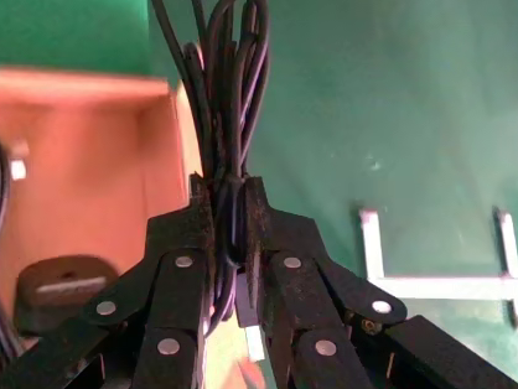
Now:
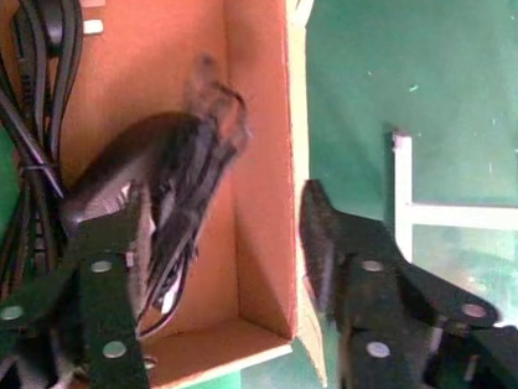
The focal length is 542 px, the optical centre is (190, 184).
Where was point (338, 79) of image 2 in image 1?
[305, 161]
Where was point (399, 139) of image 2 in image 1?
[366, 215]
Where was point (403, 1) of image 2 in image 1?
[361, 86]
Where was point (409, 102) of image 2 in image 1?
[374, 179]
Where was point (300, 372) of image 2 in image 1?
out of view
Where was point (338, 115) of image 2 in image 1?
[307, 195]
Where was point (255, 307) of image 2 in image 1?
out of view
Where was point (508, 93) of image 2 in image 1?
[473, 163]
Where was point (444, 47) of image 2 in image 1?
[405, 125]
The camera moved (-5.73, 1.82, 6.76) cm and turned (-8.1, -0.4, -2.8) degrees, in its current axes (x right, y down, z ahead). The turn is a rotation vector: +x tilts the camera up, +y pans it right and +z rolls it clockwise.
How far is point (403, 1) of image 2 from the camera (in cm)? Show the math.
Match in image 1: (361, 86)
Lens distortion: small
Corrected for the turn = (361, 86) rotated by (8.1, 0.4, 2.8) degrees = (378, 13)
Parallax in x = 378 - 403 = -25 px
Pixels from centre = 378 - 190 = 188 px
Depth = (focal length * move right - pixels from centre * move ahead) / parallax = (542 * (-5.73) - 188 * 6.76) / (-25) = (-3105.66 - 1270.88) / (-25) = -4376.54 / (-25) = 175.1 cm
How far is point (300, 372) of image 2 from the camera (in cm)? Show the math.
Match in image 1: out of view, so can't triangulate
Depth ≈ 131.8 cm
